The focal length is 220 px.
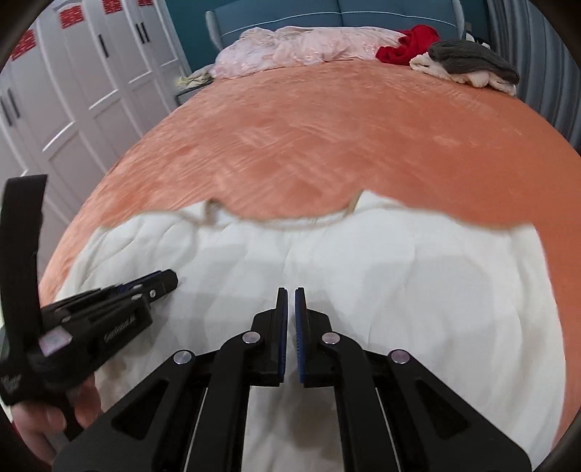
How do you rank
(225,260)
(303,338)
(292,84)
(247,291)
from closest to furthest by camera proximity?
(303,338), (247,291), (225,260), (292,84)

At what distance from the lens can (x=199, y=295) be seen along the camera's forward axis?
0.515ft

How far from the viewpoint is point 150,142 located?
58.2 centimetres

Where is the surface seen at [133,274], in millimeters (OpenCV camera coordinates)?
(-153, 38, 174)

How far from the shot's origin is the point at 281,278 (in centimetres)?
15.9

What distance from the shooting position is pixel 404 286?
123 mm

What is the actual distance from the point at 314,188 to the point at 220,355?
233 mm

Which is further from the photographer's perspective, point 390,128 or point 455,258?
point 390,128

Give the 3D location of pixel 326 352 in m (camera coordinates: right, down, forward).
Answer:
(0.012, 0.041, 0.071)

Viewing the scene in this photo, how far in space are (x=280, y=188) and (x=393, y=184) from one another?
0.14 meters

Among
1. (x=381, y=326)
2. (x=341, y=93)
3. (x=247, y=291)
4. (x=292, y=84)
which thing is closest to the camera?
(x=381, y=326)

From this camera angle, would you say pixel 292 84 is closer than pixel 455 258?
No

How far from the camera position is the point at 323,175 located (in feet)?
0.93

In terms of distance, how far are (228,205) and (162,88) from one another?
70.88 inches

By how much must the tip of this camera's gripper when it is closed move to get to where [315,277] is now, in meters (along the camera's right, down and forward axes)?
(0.015, -0.008, 0.021)

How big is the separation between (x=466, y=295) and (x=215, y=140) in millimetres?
494

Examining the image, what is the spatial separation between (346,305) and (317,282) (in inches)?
1.03

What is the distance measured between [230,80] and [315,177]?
1.15m

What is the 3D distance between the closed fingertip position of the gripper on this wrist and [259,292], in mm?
35

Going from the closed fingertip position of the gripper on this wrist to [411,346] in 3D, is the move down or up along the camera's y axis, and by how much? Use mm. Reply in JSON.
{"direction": "down", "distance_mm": 25}

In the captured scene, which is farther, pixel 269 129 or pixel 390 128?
pixel 269 129

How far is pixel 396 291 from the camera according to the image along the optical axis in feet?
0.40

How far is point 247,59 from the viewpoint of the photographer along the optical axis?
964 millimetres

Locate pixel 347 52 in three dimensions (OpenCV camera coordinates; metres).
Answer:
(0.288, -0.942, 0.837)

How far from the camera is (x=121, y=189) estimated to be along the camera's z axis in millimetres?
418

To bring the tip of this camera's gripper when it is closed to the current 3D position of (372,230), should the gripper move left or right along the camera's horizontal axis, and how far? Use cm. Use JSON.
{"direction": "right", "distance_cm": 5.8}

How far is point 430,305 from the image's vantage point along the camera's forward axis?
0.11 meters
